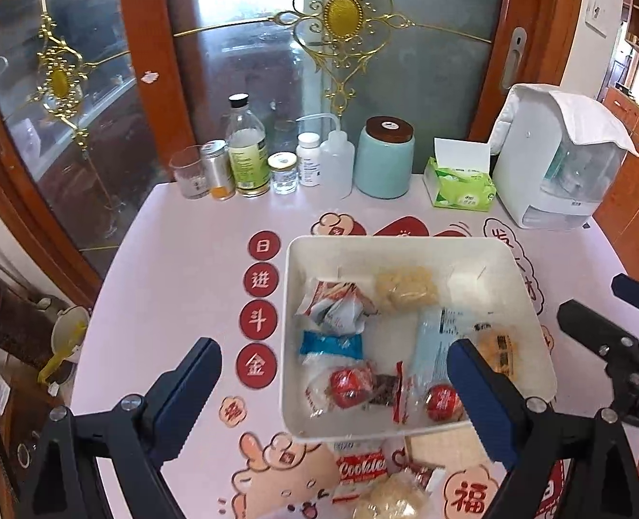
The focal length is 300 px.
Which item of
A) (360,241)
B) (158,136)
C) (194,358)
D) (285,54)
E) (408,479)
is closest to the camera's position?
(194,358)

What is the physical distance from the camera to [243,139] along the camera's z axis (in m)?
0.470

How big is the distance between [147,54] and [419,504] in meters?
0.764

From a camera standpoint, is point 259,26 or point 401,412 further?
point 259,26

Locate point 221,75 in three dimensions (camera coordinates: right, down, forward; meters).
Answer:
(-0.185, -0.341, 0.449)

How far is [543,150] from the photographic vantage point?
0.380 meters

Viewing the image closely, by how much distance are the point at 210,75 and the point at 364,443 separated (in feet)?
2.053

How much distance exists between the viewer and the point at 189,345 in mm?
373

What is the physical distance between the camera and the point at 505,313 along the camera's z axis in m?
0.362

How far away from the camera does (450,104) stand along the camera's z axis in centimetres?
51.0

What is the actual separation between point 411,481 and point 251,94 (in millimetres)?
642

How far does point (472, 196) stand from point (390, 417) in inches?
16.59

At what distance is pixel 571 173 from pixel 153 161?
91.9 cm

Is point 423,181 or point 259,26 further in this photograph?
point 423,181

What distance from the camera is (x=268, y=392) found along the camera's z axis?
13.25 inches

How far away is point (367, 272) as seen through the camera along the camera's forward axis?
0.426 m

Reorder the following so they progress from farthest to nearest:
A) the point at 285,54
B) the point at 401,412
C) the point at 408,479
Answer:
the point at 285,54 → the point at 401,412 → the point at 408,479

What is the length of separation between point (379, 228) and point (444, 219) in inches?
5.25

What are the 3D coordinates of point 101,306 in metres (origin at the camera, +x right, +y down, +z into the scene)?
(-0.379, 0.079, 0.405)

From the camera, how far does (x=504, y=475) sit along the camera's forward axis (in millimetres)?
246

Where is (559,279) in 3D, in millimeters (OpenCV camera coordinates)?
(460, 38, 430)

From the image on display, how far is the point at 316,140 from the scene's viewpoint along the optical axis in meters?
0.505

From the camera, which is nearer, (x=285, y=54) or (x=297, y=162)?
(x=285, y=54)
